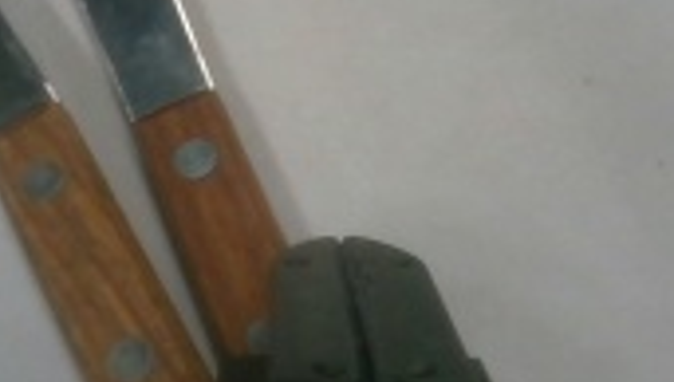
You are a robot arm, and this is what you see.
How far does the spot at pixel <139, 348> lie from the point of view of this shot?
3.7 inches
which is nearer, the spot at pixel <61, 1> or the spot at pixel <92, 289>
the spot at pixel <92, 289>
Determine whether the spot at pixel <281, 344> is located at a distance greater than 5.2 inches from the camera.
no
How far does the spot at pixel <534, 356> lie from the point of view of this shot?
4.9 inches
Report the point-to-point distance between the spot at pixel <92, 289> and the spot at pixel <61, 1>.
2.4 inches
